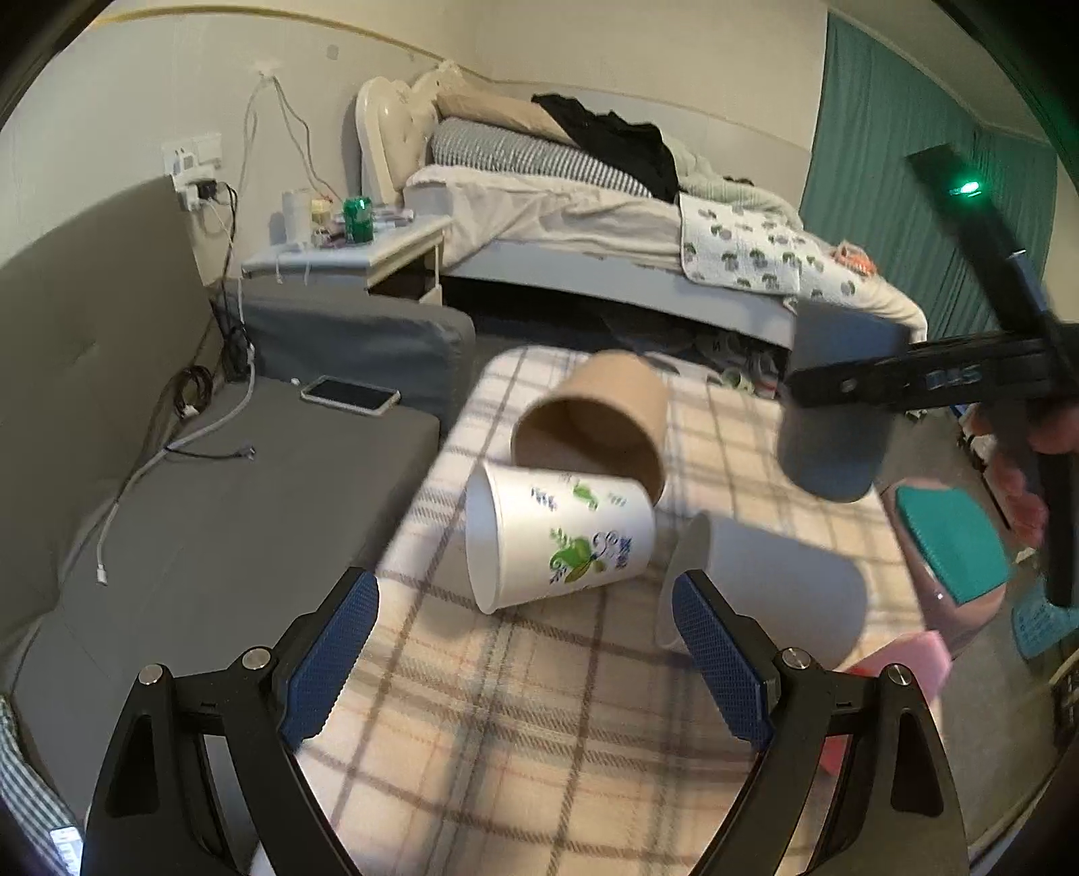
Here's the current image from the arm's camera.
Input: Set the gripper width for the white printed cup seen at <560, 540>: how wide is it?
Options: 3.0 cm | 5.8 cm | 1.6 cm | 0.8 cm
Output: 5.8 cm
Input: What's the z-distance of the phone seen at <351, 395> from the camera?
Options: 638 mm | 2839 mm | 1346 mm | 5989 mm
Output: 638 mm
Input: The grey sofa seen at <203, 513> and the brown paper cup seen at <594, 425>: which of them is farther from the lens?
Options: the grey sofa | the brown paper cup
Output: the grey sofa
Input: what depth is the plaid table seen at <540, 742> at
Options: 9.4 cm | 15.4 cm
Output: 15.4 cm
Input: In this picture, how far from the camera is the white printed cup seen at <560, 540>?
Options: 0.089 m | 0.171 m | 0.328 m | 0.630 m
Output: 0.171 m
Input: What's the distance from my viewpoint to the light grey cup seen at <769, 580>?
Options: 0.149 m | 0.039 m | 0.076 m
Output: 0.149 m
